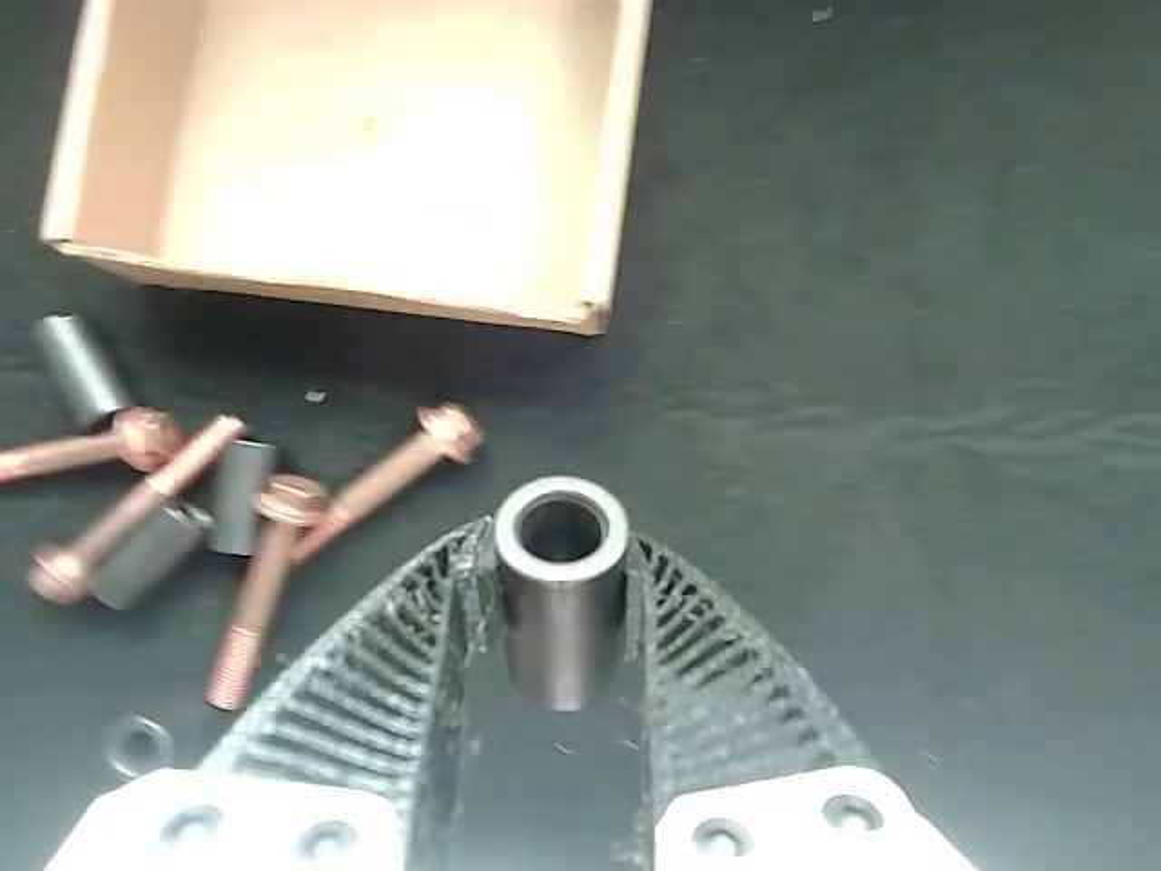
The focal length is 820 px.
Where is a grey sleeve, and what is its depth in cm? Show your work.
Location: (559, 626)
Edges: (505, 594), (624, 594)
Size in pixels = 624 - 505 = 119 px
Physical size: about 1.8 cm
Depth = focal length * physical size / size in pixels = 820 * 1.8 / 119 = 12.4 cm
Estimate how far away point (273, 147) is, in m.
0.276
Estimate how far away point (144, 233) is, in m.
0.262
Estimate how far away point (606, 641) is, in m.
0.127
